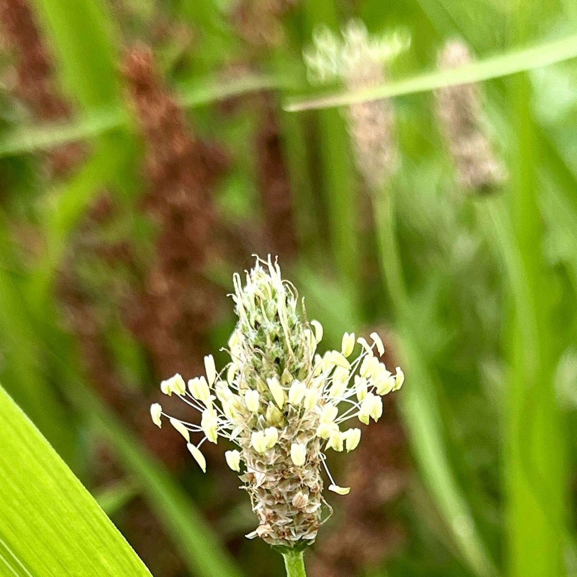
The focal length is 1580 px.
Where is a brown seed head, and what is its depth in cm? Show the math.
Position in the image: (465, 125)
Endpoints: (446, 42), (483, 192)
Span in pixels = √((483 - 446)² + (192 - 42)²) = 154 px
Physical span ≈ 2.7 cm
Depth = focal length × physical span / span in pixels = 1580 × 2.7 / 154 = 27.7 cm
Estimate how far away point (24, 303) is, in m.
0.353
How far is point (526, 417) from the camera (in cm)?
28.7
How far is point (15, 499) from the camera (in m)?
0.165
